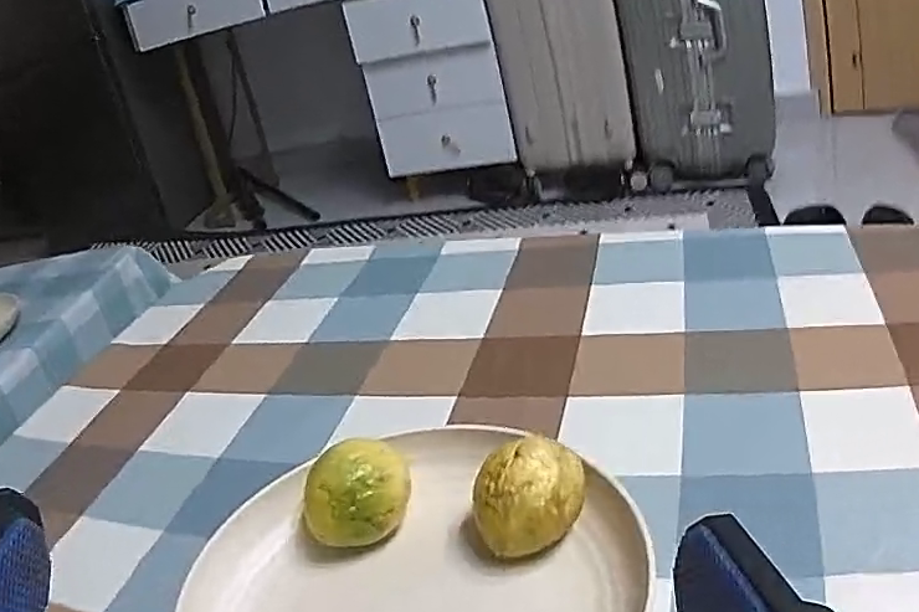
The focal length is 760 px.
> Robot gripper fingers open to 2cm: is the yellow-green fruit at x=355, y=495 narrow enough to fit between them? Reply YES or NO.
NO.
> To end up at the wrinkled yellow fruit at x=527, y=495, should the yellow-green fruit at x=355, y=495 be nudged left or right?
Right.
